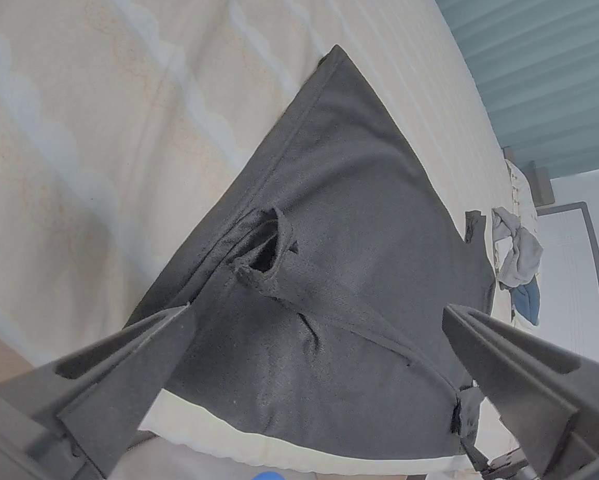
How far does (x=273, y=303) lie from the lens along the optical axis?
160mm

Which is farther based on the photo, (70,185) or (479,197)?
(479,197)

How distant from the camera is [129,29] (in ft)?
0.34

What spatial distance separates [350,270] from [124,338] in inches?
6.38

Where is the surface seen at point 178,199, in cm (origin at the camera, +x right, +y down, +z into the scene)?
(-6.2, -1.9, 13.0)

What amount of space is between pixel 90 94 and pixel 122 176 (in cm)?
4.3

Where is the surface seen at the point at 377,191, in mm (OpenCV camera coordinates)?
(71, -43, 237)

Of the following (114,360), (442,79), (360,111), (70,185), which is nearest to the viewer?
(114,360)

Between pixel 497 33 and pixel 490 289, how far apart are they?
137.2 centimetres

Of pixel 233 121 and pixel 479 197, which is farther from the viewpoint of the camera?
pixel 479 197

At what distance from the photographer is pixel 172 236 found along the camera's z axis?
0.421ft

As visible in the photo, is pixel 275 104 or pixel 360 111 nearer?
pixel 275 104

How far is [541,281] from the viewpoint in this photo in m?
1.19

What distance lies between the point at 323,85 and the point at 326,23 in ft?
0.33

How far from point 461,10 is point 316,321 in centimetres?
161.8

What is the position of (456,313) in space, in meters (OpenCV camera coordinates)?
(0.055, 0.028, 0.089)

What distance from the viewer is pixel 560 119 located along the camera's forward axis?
111.8 cm

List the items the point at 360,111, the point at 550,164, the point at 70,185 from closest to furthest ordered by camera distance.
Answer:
1. the point at 70,185
2. the point at 360,111
3. the point at 550,164

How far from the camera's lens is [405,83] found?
1.113 ft

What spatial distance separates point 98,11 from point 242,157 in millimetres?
119

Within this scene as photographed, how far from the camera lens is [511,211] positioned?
106.3 cm

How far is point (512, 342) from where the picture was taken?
65 millimetres

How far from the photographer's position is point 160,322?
87 mm
